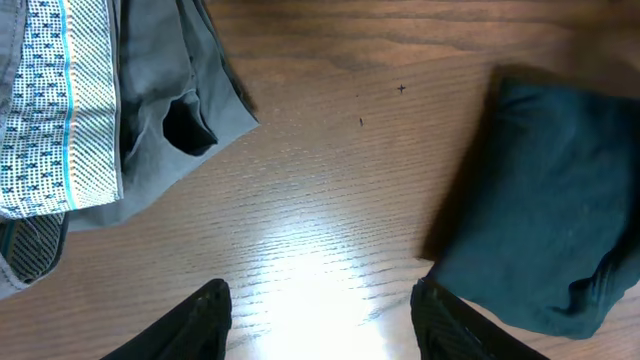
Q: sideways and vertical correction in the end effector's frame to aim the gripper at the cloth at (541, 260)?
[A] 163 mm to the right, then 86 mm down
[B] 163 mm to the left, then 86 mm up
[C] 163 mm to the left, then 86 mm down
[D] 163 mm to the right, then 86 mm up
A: A
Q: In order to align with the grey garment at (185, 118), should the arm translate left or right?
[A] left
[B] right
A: A
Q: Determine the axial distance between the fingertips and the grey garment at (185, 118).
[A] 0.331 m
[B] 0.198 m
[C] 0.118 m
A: C
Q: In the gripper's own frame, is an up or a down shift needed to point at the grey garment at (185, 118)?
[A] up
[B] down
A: A
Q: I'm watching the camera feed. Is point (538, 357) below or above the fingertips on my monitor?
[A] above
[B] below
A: B
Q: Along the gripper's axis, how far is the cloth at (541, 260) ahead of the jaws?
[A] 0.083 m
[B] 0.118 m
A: B
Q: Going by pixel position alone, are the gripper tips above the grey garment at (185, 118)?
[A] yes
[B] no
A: B
